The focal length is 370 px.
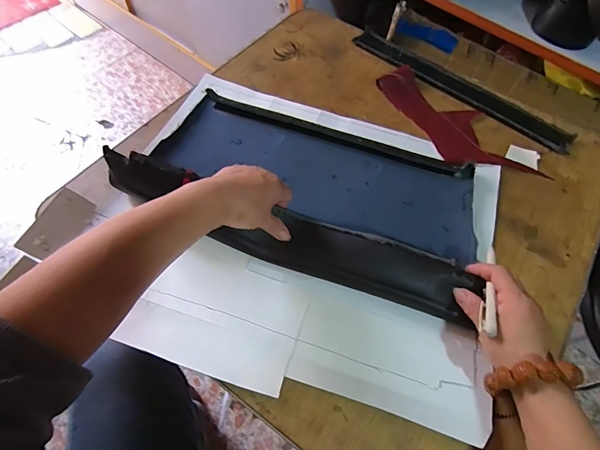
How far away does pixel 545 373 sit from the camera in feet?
1.01

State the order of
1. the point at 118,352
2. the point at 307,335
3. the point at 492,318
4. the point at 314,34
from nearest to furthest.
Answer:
the point at 492,318 → the point at 307,335 → the point at 118,352 → the point at 314,34

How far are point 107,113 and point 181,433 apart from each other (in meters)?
1.16

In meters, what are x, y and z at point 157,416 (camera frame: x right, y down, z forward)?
(-0.174, 0.233, 0.450)

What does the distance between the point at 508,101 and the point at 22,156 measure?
4.557 ft

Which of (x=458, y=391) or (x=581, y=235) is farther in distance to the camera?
(x=581, y=235)

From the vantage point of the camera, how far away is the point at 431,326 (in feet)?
1.32

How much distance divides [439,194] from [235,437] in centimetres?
69.2

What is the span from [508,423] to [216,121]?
502mm

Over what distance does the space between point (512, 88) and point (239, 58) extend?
1.481 ft

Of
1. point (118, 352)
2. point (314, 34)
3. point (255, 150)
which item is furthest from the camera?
point (314, 34)

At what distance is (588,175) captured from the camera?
51.9cm

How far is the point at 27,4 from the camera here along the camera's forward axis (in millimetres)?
1564

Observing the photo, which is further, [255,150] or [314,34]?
[314,34]

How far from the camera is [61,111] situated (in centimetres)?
134.5

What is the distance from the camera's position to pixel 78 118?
51.78 inches

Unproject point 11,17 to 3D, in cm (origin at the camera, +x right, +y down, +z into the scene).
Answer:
(-120.2, -86.8, 153.4)

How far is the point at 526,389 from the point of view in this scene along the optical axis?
1.040 feet

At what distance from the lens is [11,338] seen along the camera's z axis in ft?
0.64

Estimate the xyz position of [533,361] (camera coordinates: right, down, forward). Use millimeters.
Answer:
(202, 118, 317)

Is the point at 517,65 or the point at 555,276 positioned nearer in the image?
the point at 555,276

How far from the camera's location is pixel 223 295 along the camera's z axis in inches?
16.12

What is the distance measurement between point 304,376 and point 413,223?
0.23 m
